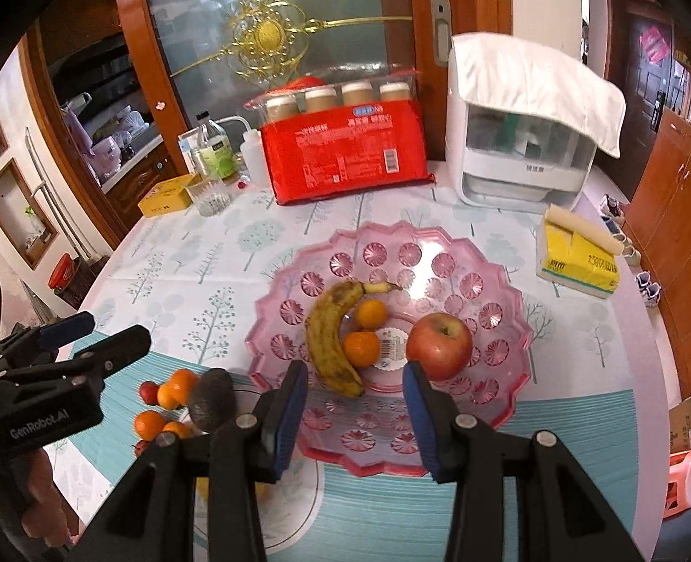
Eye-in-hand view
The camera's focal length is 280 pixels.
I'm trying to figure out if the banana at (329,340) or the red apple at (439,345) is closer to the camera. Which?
red apple
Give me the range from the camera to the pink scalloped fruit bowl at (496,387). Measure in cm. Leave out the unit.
21.0
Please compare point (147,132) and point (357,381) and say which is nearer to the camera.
point (357,381)
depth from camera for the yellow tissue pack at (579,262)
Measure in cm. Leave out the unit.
27.9
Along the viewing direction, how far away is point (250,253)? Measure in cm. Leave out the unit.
44.3
